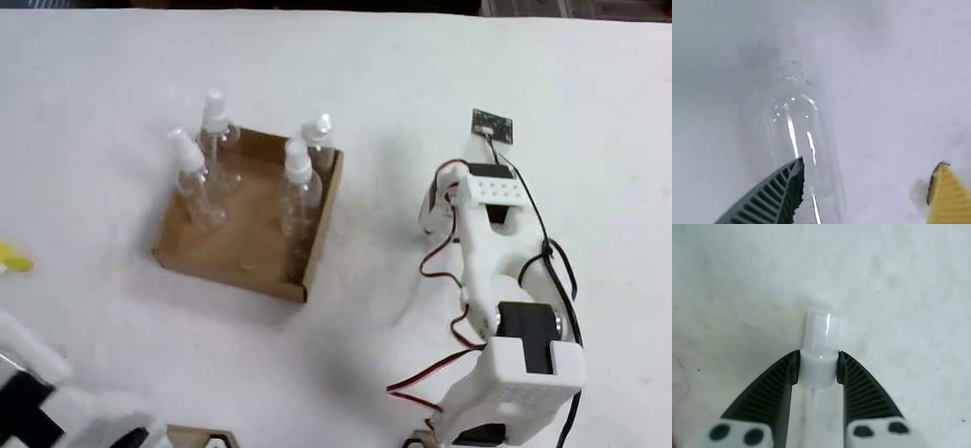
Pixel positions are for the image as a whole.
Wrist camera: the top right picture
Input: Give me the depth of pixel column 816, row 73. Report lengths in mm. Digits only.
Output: 164
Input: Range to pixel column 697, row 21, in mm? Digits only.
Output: 152
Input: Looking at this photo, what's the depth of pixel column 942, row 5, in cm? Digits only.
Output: 15.1
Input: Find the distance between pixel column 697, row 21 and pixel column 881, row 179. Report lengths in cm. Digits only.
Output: 15.2
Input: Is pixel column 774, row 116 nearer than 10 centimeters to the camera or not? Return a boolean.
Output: false
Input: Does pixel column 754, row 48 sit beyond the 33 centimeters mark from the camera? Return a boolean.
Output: false
